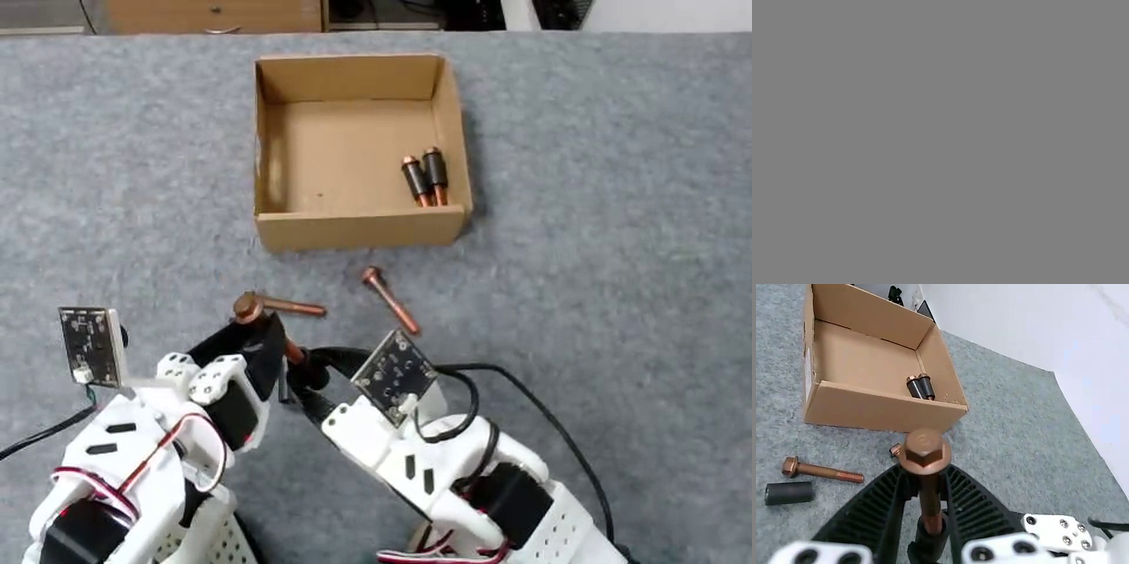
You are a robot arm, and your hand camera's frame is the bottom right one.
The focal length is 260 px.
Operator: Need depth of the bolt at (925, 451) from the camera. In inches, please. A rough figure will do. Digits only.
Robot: 4
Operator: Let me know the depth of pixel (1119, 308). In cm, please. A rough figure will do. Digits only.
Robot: 59
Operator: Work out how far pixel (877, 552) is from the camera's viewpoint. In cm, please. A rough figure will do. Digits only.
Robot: 8
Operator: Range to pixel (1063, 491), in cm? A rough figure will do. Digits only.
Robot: 45
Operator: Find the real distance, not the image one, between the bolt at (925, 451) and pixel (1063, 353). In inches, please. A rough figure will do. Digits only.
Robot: 28
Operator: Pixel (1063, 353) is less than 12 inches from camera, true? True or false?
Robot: false
